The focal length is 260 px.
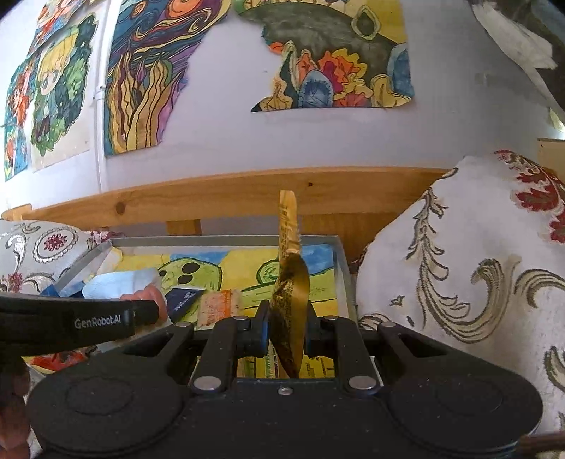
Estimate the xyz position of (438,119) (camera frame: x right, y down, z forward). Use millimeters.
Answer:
(227, -185, 315)

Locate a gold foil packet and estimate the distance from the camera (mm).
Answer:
(290, 304), 98 mm

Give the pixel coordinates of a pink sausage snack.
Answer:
(155, 297)

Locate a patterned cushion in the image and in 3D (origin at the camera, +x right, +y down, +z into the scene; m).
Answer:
[470, 268], at (0.126, 0.018, 0.148)

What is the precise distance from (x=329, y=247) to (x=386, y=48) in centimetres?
30.8

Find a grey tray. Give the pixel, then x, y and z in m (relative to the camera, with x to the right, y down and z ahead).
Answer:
[343, 268], at (0.058, 0.026, 0.262)

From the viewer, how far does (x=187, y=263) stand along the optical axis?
1.075ft

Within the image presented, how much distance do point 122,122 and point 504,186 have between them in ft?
1.746

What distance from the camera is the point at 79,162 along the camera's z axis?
1.294 ft

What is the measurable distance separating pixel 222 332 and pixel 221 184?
261 mm

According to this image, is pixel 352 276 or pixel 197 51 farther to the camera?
pixel 197 51

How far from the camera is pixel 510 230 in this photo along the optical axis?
12.7 centimetres

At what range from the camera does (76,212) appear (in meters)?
0.351

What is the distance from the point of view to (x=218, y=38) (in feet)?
1.019

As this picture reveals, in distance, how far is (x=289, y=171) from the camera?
0.305 meters

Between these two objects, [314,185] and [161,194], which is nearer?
[314,185]

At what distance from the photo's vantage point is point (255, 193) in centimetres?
31.4

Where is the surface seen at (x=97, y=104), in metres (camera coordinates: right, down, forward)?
(-0.356, -0.262, 0.353)

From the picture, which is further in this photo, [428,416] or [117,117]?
[117,117]

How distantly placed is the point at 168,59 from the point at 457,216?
459mm

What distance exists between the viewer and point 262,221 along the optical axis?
12.84 inches
